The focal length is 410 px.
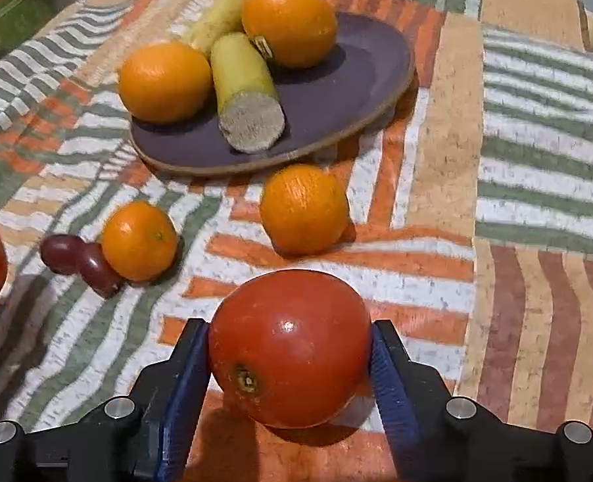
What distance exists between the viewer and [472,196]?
0.18 m

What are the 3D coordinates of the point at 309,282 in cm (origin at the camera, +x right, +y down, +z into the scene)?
(0.3, 1.1, 11.0)

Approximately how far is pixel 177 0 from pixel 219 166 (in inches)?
12.33

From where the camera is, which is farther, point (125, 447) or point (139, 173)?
point (139, 173)

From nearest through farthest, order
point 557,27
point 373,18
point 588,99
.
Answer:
point 588,99
point 373,18
point 557,27

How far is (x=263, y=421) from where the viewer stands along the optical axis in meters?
0.11

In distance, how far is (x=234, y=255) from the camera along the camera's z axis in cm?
17.7

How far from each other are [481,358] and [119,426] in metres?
0.12

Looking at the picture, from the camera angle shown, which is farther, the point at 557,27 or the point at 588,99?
the point at 557,27

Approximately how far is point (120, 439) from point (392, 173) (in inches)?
6.72

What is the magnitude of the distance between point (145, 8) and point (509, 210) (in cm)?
45.0

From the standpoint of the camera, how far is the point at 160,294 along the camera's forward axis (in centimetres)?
16.8

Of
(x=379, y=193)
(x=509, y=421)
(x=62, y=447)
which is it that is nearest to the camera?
(x=62, y=447)

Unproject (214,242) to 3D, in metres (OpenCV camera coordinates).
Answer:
(-0.037, 0.001, 0.182)

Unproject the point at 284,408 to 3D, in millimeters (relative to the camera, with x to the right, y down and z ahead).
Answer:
(-3, 43, 98)

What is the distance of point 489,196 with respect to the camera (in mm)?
183

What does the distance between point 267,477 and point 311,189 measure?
0.351ft

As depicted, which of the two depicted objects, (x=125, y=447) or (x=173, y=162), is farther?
(x=173, y=162)

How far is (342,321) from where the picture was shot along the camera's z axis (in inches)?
4.02

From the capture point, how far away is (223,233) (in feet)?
0.61

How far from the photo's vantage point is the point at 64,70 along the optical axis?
1.210ft

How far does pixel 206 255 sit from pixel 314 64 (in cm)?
15.8

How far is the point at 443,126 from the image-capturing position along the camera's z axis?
198 mm
